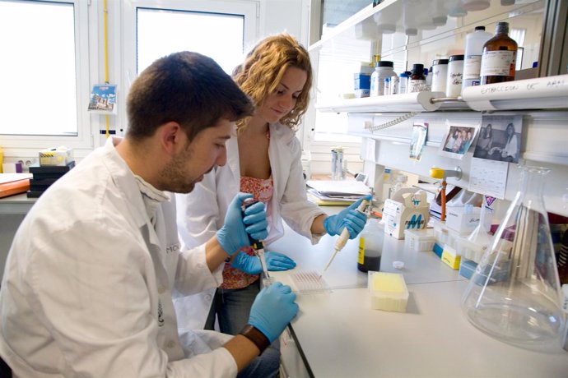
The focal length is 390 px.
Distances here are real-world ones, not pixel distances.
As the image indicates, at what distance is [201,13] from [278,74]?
214 centimetres

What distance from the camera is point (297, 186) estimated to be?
1.62 metres

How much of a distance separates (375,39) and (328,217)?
3.12 feet

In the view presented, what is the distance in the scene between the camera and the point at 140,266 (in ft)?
2.39

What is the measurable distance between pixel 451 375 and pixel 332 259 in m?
0.55

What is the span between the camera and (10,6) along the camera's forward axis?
2.88 metres

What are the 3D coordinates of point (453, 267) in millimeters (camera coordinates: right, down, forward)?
(534, 247, 1231)

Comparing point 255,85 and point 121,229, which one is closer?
point 121,229

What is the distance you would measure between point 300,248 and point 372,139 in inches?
36.5

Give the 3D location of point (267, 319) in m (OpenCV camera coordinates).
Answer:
(-0.04, 0.30, 0.90)

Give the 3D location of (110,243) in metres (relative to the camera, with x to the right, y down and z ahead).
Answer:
(-0.30, 0.09, 0.67)

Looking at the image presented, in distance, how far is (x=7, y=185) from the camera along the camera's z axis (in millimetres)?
2131

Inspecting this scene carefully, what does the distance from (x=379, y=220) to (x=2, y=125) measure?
2988 millimetres

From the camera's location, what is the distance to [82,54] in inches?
117

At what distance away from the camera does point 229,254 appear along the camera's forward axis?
47.2 inches

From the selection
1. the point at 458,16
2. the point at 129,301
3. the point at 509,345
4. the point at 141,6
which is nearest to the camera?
the point at 129,301

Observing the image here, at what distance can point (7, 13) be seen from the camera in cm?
289

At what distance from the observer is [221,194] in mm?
1423

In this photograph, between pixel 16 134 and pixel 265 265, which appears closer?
pixel 265 265

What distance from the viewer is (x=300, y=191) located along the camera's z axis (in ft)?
5.31

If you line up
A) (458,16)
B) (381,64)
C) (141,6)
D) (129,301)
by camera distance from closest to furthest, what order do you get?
1. (129,301)
2. (458,16)
3. (381,64)
4. (141,6)

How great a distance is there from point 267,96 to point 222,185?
357mm
